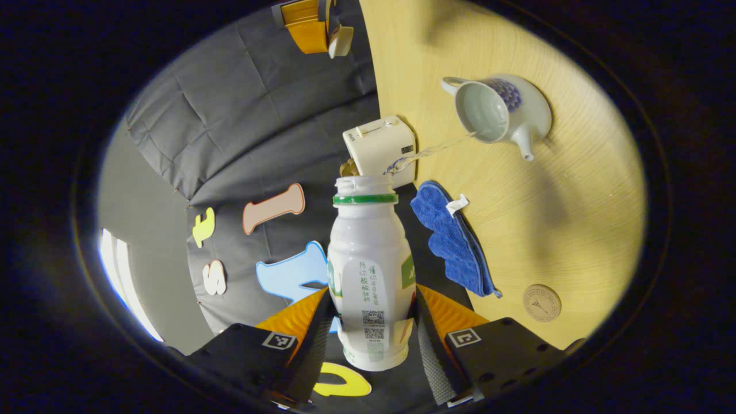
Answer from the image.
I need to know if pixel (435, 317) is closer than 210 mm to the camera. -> yes
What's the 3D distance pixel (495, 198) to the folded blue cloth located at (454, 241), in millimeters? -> about 145 mm
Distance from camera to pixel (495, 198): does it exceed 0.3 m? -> no
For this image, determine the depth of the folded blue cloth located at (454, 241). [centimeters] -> about 33.6 cm
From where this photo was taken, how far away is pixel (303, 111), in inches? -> about 22.9 in
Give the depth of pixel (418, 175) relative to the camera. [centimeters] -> about 49.1 cm
